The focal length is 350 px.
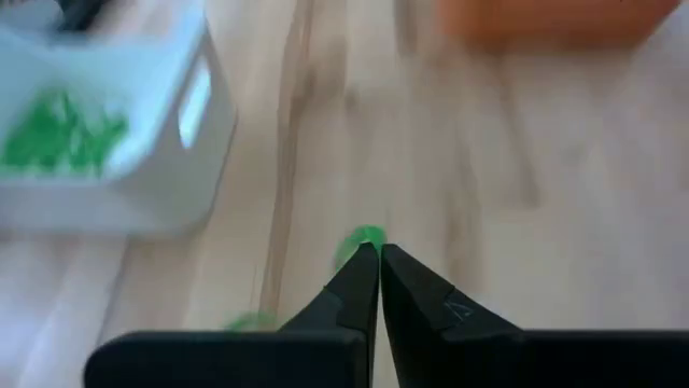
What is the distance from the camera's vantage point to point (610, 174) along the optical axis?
0.230m

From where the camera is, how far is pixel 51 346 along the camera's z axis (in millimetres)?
202

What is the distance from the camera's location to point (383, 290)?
0.093 m

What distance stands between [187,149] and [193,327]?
0.103m

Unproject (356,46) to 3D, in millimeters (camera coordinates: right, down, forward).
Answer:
(9, -137, 318)

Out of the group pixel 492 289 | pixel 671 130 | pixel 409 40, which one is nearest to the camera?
pixel 492 289

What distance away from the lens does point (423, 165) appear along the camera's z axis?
0.807 ft

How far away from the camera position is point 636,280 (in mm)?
195

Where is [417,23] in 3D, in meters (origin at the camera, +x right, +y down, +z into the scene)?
(0.066, -0.164, 0.328)

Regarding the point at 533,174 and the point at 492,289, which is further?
the point at 533,174

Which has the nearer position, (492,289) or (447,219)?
(492,289)

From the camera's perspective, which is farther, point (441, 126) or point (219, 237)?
point (441, 126)

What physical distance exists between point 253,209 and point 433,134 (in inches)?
5.55

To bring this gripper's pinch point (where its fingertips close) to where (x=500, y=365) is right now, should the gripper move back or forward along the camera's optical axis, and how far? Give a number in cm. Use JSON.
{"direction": "back", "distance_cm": 7.1}

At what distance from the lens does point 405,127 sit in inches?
10.42

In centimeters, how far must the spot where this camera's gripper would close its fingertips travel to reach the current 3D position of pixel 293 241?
12.3

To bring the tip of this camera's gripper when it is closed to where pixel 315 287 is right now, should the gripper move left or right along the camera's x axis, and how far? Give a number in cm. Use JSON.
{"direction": "left", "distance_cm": 2.9}

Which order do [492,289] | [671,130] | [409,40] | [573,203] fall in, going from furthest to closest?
1. [409,40]
2. [671,130]
3. [573,203]
4. [492,289]

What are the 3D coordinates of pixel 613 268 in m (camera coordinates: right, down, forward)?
(0.153, 0.041, 0.199)

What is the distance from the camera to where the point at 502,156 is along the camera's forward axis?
0.802 ft

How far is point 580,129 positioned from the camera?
0.822 ft

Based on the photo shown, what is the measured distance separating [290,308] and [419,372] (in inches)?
5.73

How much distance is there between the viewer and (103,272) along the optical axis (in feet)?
0.733

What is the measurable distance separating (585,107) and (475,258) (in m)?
0.155

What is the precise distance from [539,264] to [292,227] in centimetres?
15.3

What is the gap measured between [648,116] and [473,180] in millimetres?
143

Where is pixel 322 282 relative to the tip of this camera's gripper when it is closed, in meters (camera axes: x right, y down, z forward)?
(-0.025, 0.032, 0.099)
